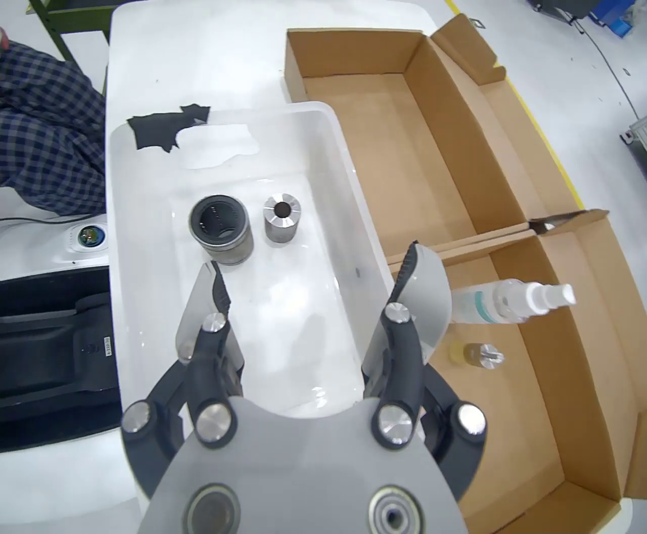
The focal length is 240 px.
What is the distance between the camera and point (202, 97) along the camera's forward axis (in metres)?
0.320

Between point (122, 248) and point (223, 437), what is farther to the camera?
point (122, 248)

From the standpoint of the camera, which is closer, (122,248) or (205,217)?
(122,248)

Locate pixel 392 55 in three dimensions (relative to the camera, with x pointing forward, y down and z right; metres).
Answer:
(0.350, -0.307, 0.116)

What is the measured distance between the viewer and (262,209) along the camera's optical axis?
290mm

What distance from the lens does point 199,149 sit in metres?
0.231

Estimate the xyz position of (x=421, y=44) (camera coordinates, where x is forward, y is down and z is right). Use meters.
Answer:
(0.340, -0.319, 0.158)

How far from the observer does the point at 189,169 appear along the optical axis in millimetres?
251

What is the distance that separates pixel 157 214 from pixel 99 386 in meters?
0.479

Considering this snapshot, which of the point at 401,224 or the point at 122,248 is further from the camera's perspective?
the point at 401,224

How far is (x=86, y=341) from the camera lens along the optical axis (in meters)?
0.487

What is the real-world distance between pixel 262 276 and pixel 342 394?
0.498ft

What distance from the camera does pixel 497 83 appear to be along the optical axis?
1.455 feet

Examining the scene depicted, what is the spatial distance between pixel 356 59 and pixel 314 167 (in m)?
0.205

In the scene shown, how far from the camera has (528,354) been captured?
0.957 feet

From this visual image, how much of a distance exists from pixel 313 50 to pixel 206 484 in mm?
424

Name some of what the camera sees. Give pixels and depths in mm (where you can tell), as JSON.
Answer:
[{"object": "spray bottle", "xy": [510, 302], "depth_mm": 194}, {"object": "black ring", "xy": [219, 235]}, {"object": "small fitting", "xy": [480, 355], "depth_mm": 238}, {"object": "clear bin", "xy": [349, 167]}]

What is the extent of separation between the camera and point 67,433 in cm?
38.8
